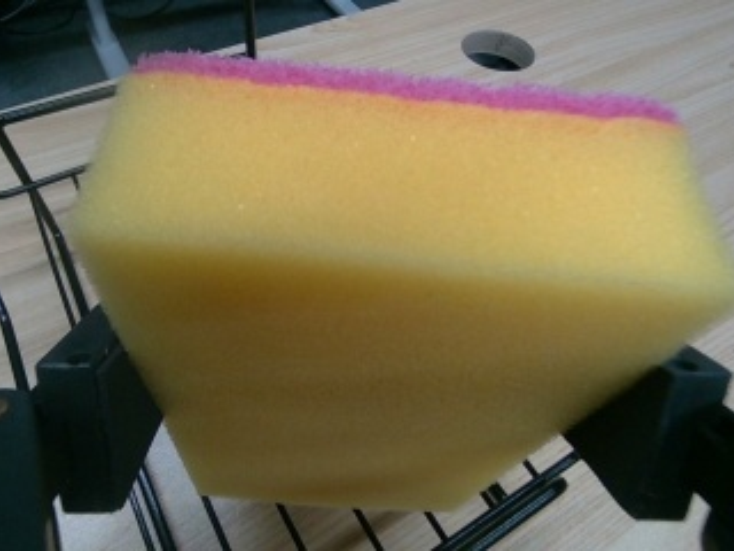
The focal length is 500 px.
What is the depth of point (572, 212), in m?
0.046
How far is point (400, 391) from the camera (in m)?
0.064
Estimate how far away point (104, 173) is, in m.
0.045
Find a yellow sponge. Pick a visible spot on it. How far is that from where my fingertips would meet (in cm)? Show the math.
Where the fingertips would meet: pixel (345, 308), depth ≈ 11.4 cm
Yellow sponge: pixel (402, 301), depth ≈ 4.7 cm
Ahead = object depth - fingertip depth = 4.7 - 11.4 = -6.7 cm
Right of the fingertips ≈ 0.0 cm
Down from the fingertips ≈ -0.5 cm
Straight-line distance = √(ahead² + right² + down²) = √((-6.7)² + 0.0² + (-0.5)²) = 6.7 cm
